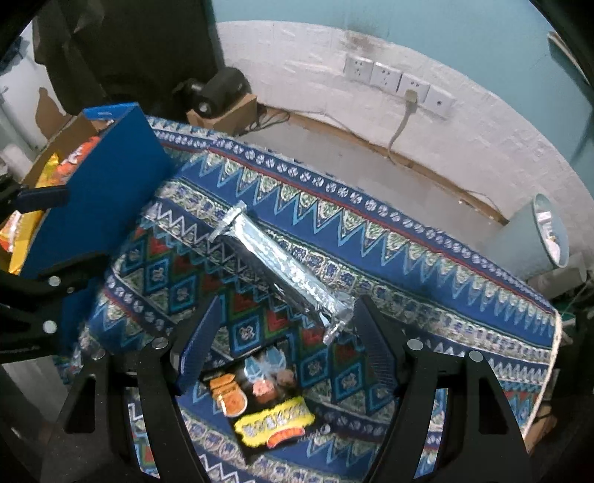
What's the z-distance of point (167, 65) from the camera?
a. 3166 mm b. 1728 mm c. 943 mm d. 515 mm
Answer: d
What depth would a depth sensor at the camera report for the silver packet at (282, 269)?
a. 99 mm b. 187 mm
Answer: b
What distance is the tablecloth at (427, 260) from the camera at?
a. 106 mm b. 199 mm c. 374 mm d. 705 mm
Answer: b
